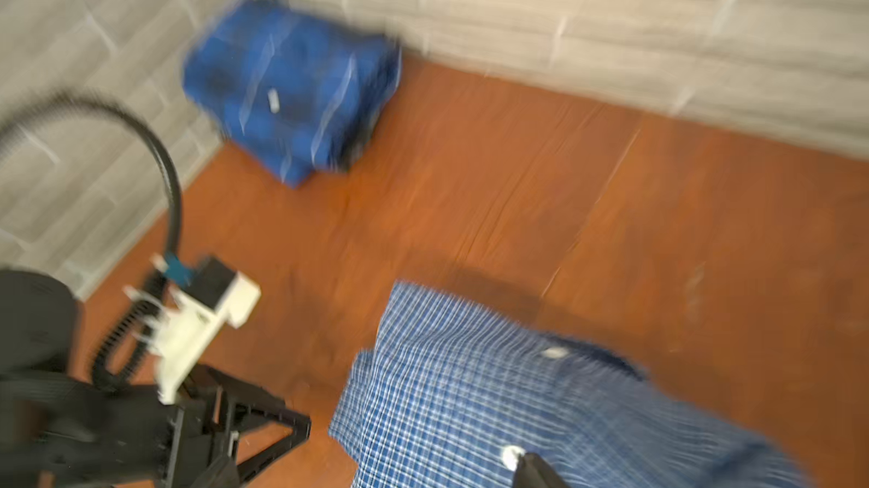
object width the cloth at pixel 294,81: 19.7 cm
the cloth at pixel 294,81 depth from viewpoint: 46.0 cm
